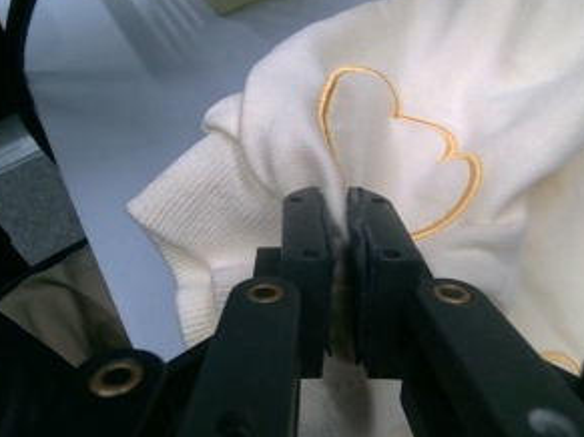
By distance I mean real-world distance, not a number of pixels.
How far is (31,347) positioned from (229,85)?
0.179 metres

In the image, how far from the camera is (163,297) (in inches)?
7.31

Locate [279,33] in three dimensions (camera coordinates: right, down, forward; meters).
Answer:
(-0.007, -0.115, 0.267)

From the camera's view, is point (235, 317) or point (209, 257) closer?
point (235, 317)

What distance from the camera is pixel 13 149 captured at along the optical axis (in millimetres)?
1137

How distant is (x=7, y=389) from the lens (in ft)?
0.643

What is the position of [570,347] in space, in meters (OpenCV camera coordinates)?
(0.100, 0.046, 0.154)

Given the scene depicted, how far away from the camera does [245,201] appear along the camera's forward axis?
0.420 ft

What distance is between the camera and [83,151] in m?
0.235

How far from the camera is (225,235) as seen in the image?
0.124 metres

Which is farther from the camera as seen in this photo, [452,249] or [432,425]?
[452,249]

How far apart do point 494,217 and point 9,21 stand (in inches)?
11.29

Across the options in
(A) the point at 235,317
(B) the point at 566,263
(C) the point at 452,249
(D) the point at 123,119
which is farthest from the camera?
(D) the point at 123,119

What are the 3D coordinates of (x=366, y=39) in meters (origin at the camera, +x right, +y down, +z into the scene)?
(0.029, -0.070, 0.169)

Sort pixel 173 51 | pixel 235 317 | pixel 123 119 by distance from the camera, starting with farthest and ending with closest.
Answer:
pixel 173 51
pixel 123 119
pixel 235 317

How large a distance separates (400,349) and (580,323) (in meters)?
0.120

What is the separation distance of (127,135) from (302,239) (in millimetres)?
187

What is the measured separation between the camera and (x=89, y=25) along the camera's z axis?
0.296 metres

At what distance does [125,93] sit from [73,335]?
162 millimetres

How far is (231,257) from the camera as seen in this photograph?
123 millimetres

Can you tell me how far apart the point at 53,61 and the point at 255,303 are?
284 millimetres

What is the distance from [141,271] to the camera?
0.634 ft

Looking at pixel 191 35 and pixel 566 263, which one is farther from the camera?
pixel 191 35
